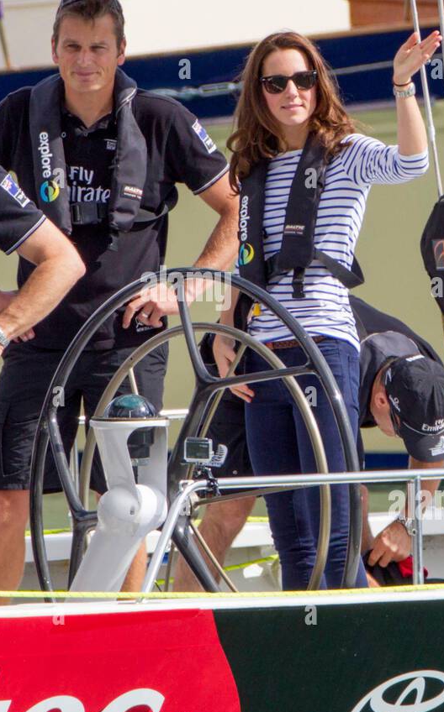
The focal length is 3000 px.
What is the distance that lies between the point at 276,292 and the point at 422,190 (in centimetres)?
921

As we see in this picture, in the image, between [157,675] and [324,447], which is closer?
[157,675]

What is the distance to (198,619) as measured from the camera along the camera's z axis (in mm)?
5802

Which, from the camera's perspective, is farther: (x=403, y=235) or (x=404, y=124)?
(x=403, y=235)

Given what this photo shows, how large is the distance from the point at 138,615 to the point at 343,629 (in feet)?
1.53

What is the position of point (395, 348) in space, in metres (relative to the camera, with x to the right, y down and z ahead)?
(0.49, -0.02, 8.39)

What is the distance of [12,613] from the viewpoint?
18.5ft

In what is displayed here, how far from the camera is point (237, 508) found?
839 centimetres

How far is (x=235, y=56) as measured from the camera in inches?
629

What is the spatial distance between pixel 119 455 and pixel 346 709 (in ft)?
2.39

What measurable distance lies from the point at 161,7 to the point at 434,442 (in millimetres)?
11206

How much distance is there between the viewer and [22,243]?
714 cm

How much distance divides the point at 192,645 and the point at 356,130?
2.08 metres

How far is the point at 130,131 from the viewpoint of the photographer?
794 cm

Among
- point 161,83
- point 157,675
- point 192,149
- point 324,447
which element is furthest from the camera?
point 161,83

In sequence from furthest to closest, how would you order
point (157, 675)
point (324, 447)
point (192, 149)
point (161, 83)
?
point (161, 83)
point (192, 149)
point (324, 447)
point (157, 675)

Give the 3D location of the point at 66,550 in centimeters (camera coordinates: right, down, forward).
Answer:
(-49, 62, 949)

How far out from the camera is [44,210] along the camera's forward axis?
26.2 feet

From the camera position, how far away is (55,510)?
15718 mm

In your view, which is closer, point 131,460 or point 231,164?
point 131,460

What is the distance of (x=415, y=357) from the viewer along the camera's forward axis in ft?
26.2

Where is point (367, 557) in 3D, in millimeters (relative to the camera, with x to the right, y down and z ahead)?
(398, 552, 8199)

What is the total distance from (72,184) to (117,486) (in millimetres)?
1968
